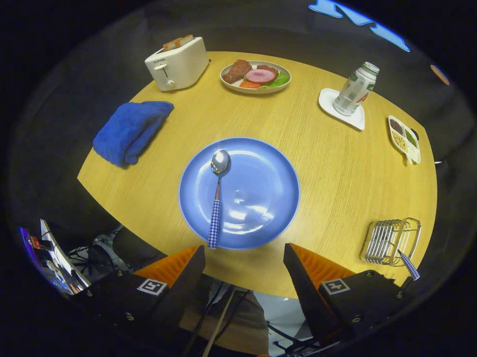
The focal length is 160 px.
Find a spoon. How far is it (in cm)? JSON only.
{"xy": [217, 198], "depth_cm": 27.9}
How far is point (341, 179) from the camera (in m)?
0.295
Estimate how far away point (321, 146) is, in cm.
31.9
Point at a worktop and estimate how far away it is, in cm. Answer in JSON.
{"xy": [333, 164], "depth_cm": 30.5}
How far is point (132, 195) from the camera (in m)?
0.299
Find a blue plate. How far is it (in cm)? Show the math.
Position in the image: (269, 198)
Endpoints: (178, 193), (300, 193)
Size in the image = 300 − 178 = 122 px
Real size ≈ 21.1 cm
Depth = focal length × real size / size in the image = 160 × 21.1 / 122 = 27.7 cm
